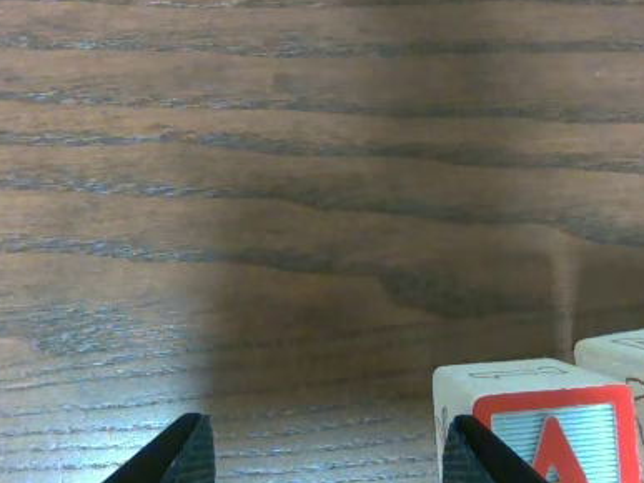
<question>Estimate how far pixel (573, 19) lies from pixel (328, 347) in the physical scene.
A) 9.8 cm
B) 17.7 cm
C) 5.4 cm</question>
<answer>A) 9.8 cm</answer>
<question>Please tell me the depth of pixel (328, 347) as seen from the camera.
A) 12.3 cm
B) 18.7 cm
C) 28.4 cm</question>
<answer>A) 12.3 cm</answer>
<question>Camera distance of pixel (406, 2)?
A) 8.3 cm
B) 5.4 cm
C) 12.8 cm
D) 3.5 cm</question>
<answer>C) 12.8 cm</answer>
<question>Pixel (205, 362) — depth?
A) 20.6 cm
B) 12.1 cm
C) 7.2 cm
D) 34.9 cm</question>
<answer>B) 12.1 cm</answer>
<question>What is the Euclidean distance between pixel (395, 104) and pixel (203, 55)?
A) 8.9 cm
B) 4.6 cm
C) 2.3 cm
D) 17.5 cm</question>
<answer>B) 4.6 cm</answer>
<question>dist pixel (54, 400) to pixel (205, 362)?
A) 3.5 cm
B) 0.9 cm
C) 1.7 cm</question>
<answer>A) 3.5 cm</answer>
